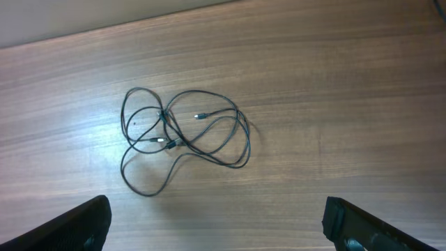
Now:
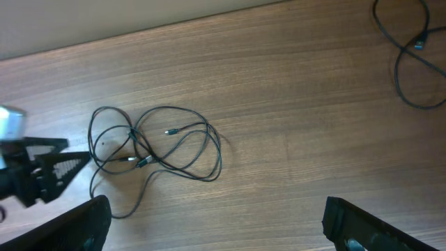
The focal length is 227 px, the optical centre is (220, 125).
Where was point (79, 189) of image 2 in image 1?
[111, 165]
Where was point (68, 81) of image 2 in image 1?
[104, 61]
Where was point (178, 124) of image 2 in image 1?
[208, 109]
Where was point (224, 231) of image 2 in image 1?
[247, 218]
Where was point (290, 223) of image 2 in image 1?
[317, 217]
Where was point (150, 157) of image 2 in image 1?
[178, 139]
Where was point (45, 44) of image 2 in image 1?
[85, 24]
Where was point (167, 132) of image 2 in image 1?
[197, 116]
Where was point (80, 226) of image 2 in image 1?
on the gripper
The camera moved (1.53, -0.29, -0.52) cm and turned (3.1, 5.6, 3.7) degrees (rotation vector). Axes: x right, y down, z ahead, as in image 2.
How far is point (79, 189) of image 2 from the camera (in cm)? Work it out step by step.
Match in image 1: (111, 165)
Lens distortion: small
Corrected for the turn = (111, 165) rotated by (-3.1, -5.6, -3.7) degrees = (84, 189)
Shift in x = 84 − 79 = 5 px, too small to triangulate
Depth ≈ 46.0 cm
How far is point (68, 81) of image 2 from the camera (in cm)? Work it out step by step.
Match in image 1: (104, 61)
Lens distortion: small
Corrected for the turn = (104, 61) rotated by (-3.1, -5.6, -3.7) degrees = (72, 79)
Shift in x = 72 − 68 = 4 px, too small to triangulate
Depth ≈ 50.2 cm
